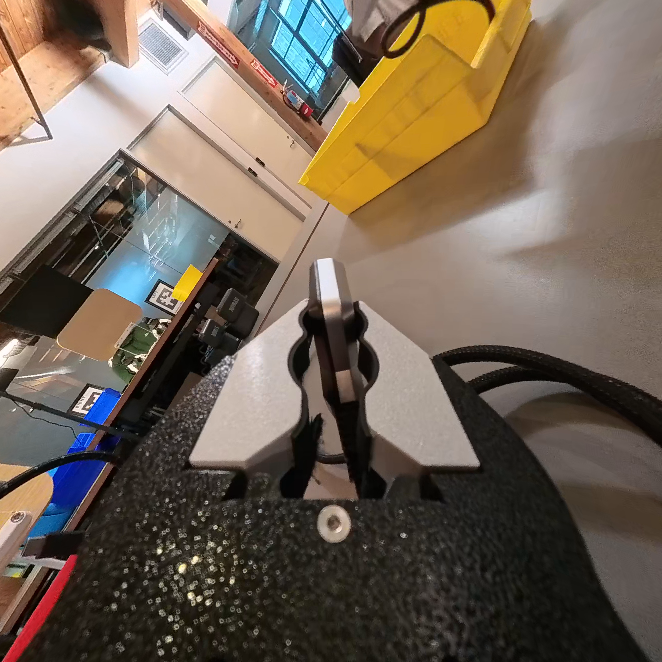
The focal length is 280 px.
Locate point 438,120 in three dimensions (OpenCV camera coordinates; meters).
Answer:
(0.113, -0.223, 0.294)

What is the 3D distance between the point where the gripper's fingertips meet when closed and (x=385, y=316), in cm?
11.0

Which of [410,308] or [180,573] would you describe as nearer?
[180,573]

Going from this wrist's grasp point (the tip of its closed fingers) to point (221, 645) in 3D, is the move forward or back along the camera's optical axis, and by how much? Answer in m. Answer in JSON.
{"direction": "back", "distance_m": 0.115}

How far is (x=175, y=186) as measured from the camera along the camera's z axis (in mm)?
3678

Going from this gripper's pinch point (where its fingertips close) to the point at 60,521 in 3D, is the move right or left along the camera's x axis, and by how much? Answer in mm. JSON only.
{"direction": "left", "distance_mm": 1475}

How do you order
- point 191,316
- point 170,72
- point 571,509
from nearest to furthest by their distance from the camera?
point 571,509, point 191,316, point 170,72

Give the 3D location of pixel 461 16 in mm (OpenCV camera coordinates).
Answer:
(167, -402, 355)

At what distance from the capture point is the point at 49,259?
3.058m

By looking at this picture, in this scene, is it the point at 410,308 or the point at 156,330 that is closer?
the point at 410,308

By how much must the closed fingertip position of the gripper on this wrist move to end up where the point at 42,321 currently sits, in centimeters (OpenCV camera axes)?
(-132.2, -2.8, 112.1)

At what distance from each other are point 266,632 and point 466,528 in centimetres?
3.5

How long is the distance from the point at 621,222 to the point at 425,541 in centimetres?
17.8

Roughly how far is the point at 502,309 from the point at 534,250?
0.137 ft

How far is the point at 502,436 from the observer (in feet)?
0.227

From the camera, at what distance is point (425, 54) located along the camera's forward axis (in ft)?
0.805

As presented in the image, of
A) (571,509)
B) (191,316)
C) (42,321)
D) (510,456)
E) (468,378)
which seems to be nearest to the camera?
(510,456)

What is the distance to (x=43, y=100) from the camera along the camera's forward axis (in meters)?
2.983

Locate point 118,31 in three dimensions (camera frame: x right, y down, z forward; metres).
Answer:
(-2.388, -3.366, 3.125)

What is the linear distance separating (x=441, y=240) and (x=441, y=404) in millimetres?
205

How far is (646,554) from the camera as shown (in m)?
0.082

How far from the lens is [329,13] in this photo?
406.5 centimetres

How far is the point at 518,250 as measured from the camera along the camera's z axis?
0.175m

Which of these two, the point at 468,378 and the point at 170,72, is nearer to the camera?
the point at 468,378

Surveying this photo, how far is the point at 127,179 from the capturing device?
3479mm

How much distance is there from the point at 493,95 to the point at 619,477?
14.03 inches

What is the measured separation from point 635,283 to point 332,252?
1.285ft
